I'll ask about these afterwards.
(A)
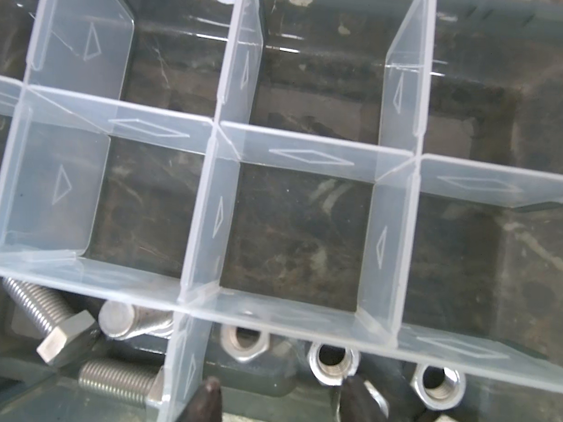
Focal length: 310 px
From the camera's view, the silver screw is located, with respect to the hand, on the left.
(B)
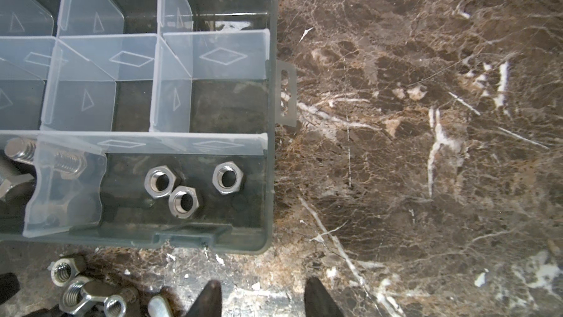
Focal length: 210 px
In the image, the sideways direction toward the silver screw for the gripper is left.
